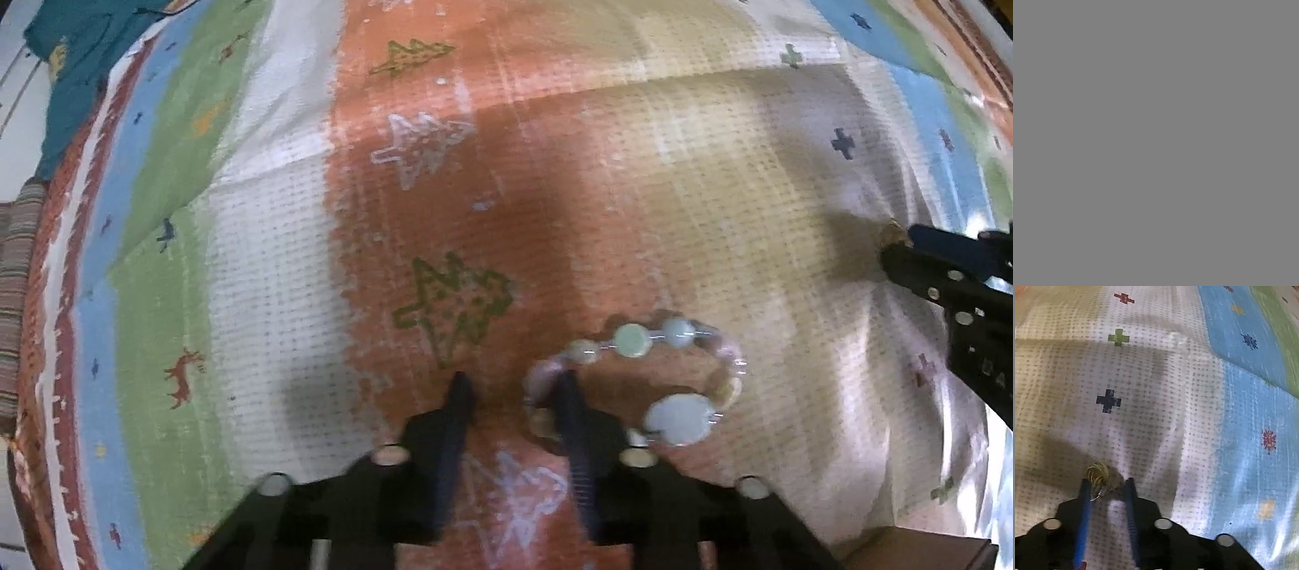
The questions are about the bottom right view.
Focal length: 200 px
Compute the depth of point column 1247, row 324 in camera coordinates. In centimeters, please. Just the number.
21.4
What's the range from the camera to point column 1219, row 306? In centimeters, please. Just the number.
20.7
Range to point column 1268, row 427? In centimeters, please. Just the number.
16.7
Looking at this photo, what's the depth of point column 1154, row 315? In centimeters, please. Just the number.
16.7
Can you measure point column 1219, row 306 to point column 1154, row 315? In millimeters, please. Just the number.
98
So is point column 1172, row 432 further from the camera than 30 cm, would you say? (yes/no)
No
